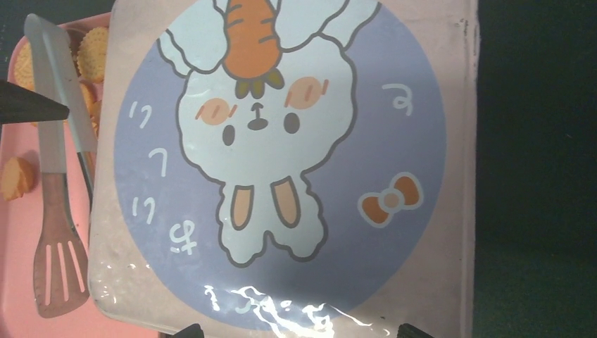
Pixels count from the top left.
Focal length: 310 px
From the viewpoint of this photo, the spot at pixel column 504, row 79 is 0.15 metres away.
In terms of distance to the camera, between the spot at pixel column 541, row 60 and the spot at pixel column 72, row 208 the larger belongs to the spot at pixel column 72, row 208.
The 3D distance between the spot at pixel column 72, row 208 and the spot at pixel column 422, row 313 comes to 0.29 metres.
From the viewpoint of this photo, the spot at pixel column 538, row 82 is 0.15 metres away.
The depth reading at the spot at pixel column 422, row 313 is 0.11 metres.
